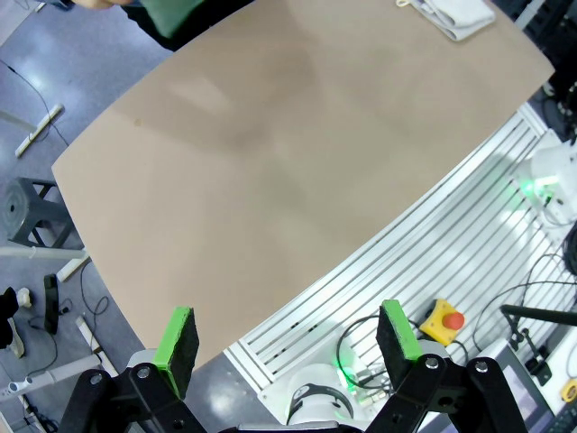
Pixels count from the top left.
Seen from the camera, pixel (x=114, y=216) lies at a depth of 62.9 centimetres.
Between pixel (x=106, y=30) and pixel (x=287, y=392), the nearer to the camera turns out to be pixel (x=287, y=392).
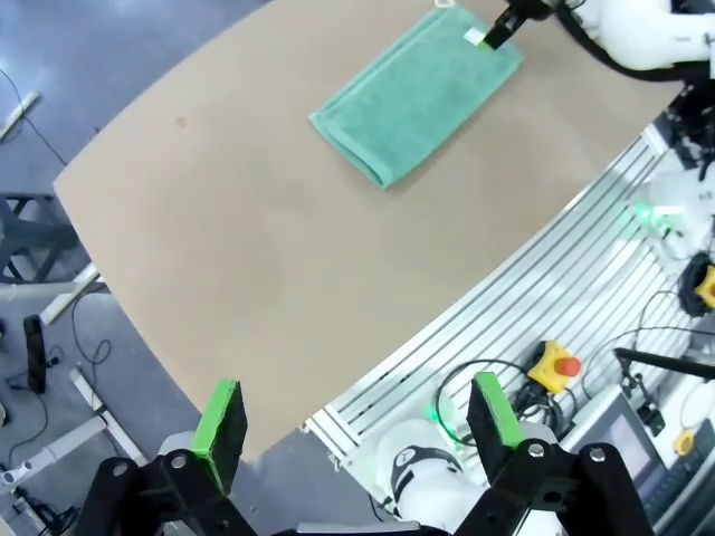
Seen from the camera, pixel (x=655, y=50) lies at a depth of 34.4 centimetres.
Between pixel (x=656, y=373) and pixel (x=305, y=223), the nearer to the camera turns out to be pixel (x=305, y=223).
